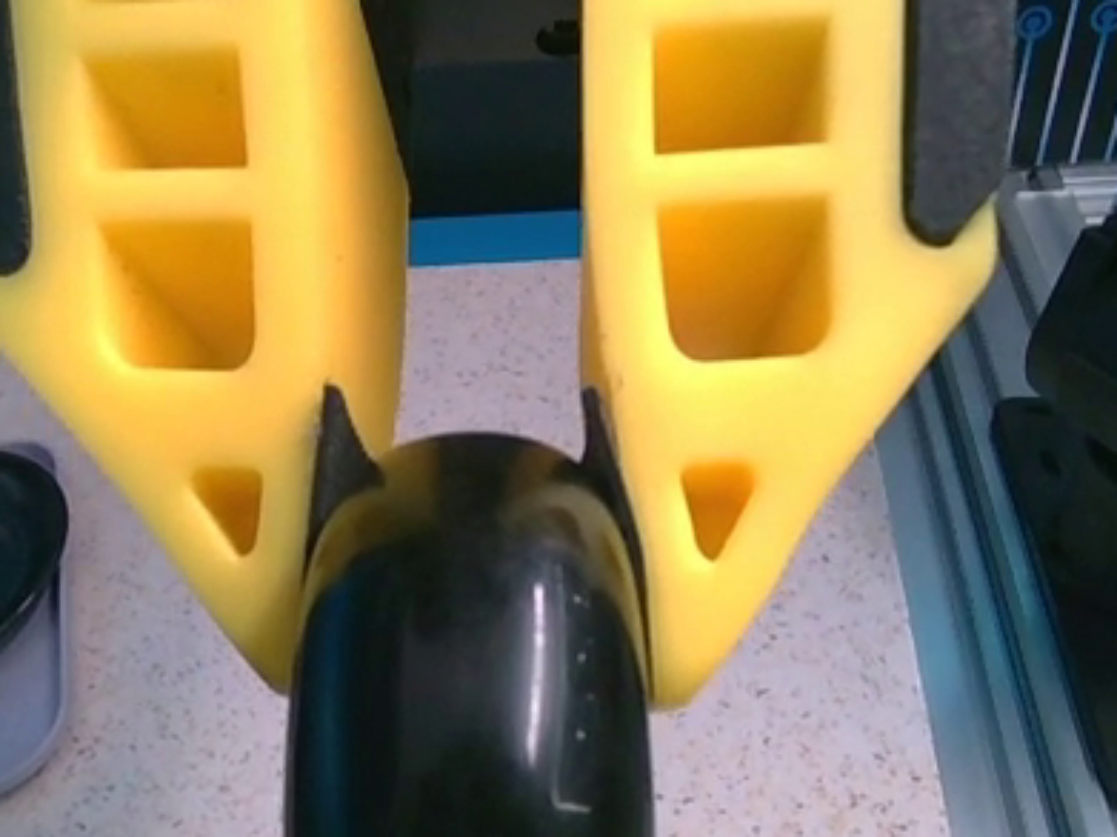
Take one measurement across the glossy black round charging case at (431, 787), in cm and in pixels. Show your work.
Actual size ≈ 2.1 cm
Opposite edges: (287, 787), (652, 787)
Size in the image = 652 - 287 = 365 px
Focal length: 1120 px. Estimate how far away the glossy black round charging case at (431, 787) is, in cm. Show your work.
Depth = focal length * actual size / size in the image = 1120 * 2.1 / 365 = 6.4 cm
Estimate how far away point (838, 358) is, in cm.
6.9
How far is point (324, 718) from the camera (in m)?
0.063
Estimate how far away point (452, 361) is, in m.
0.598
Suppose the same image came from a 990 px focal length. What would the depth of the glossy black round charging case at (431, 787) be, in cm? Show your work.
Depth = focal length * actual size / size in the image = 990 * 2.1 / 365 = 5.7 cm
